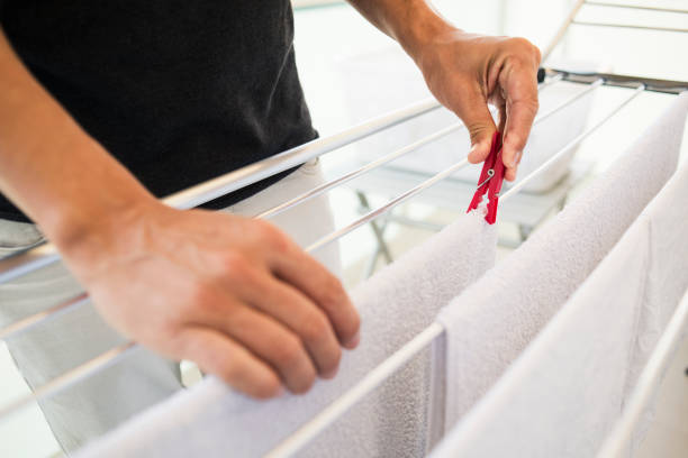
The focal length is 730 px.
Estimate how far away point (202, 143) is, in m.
0.650
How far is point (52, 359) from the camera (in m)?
0.689
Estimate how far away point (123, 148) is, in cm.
62.5
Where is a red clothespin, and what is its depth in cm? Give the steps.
Pixel: (490, 181)
Opposite edges: (485, 219), (498, 133)
Apparent size = sqrt((498 - 485)^2 + (219 - 133)^2) = 87 px
Actual size ≈ 6.8 cm
Depth = focal length * actual size / apparent size = 730 * 6.8 / 87 = 57.1 cm
